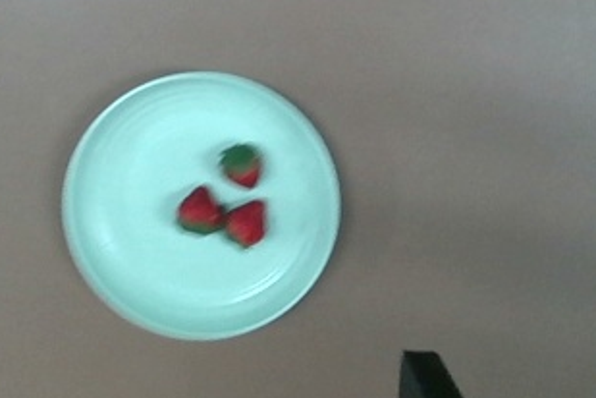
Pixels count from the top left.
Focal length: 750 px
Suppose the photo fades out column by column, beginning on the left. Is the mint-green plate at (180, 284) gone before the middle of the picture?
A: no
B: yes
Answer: B
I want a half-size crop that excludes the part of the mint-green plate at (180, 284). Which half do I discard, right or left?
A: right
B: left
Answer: B
